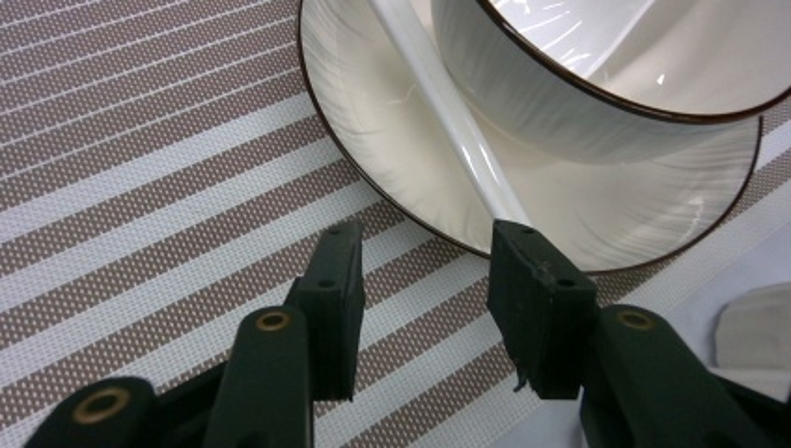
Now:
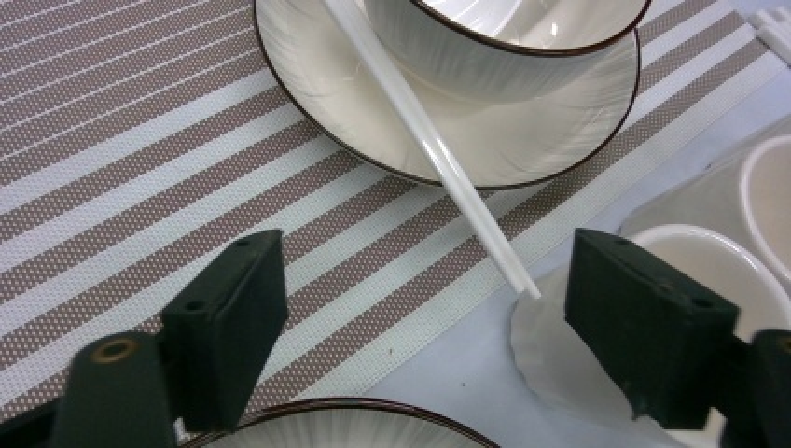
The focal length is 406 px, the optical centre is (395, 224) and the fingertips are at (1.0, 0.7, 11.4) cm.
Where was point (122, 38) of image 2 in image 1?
[142, 46]
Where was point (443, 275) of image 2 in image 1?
[498, 365]
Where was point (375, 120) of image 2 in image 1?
[432, 167]
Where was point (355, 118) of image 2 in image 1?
[407, 163]
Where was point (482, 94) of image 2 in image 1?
[561, 149]
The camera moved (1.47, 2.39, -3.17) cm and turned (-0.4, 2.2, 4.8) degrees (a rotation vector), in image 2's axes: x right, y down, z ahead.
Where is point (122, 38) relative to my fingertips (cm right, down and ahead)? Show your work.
In image 1: (142, 46)
Lens distortion: small
Without the rotation = (142, 46) rotated by (0.4, -2.2, -4.8) degrees = (104, 61)
Shift in y = 61 - 38 = 23 px
Pixels from centre = 61 - 224 = -163 px
Depth = (focal length * move down - pixels from centre * move ahead) / shift = (406 * 2.39 - (-163) * (-3.17)) / 23 = (970.34 - 516.71) / 23 = 453.63 / 23 = 19.7 cm
Right of the camera ~ -13.4 cm
Down from the camera ~ -9.1 cm
From the fingertips = (right, down, depth) - fingertips = (-13.4, -9.1, 19.7) - (1.0, 0.7, 11.4) = (-14.4, -9.8, 8.3) cm
Between the fingers? no
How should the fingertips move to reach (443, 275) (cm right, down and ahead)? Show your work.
In image 1: (498, 365)
Lens distortion: small
Without the rotation = (498, 365) rotated by (0.4, -2.2, -4.8) degrees = (492, 352)
Shift in y = 352 - 275 = 77 px
Pixels from centre = 352 - 224 = 128 px
Depth = (focal length * move down - pixels from centre * move ahead) / shift = (406 * 2.39 - 128 * (-3.17)) / 77 = (970.34 - (-405.76)) / 77 = 1376.1 / 77 = 17.9 cm
Right of the camera = (x - centre x) * depth / focal length = (443 - 395) * 17.9 / 406 = 2.1 cm
Down from the camera = (y - centre y) * depth / focal length = (275 - 224) * 17.9 / 406 = 2.2 cm
From the fingertips = (right, down, depth) - fingertips = (2.1, 2.2, 17.9) - (1.0, 0.7, 11.4) = (1.1, 1.5, 6.5) cm
Between the fingers? no
